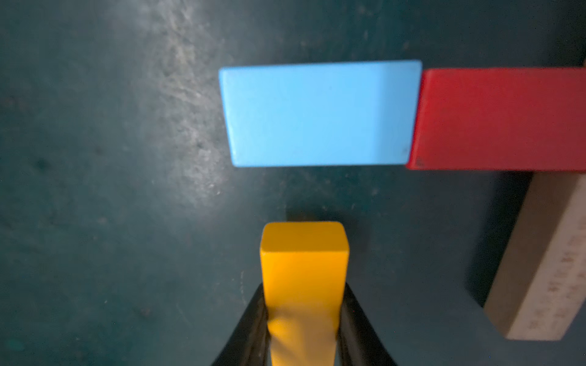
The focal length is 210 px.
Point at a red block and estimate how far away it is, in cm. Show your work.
Pixel: (499, 118)
Edges: (496, 68), (496, 169)
Size in pixels = 169 - 68 = 101 px
True size ~ 3.0 cm
Depth = focal length * true size / size in pixels = 210 * 3.0 / 101 = 6.2 cm
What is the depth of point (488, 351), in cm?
11.9
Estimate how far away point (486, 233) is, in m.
0.094
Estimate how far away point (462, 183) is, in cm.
8.6
